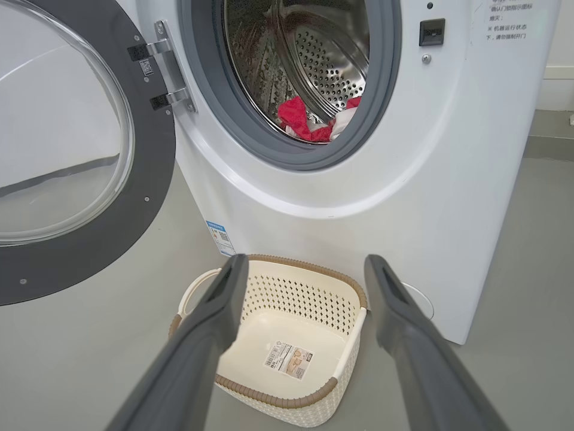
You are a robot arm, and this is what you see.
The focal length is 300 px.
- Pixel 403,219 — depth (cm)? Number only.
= 37.4
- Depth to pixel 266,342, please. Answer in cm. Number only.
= 54.7
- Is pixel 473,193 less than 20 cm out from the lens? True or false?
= false
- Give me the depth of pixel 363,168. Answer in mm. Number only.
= 385
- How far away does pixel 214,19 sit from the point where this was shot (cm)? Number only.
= 44.4
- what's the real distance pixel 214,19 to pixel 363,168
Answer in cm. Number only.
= 32.0
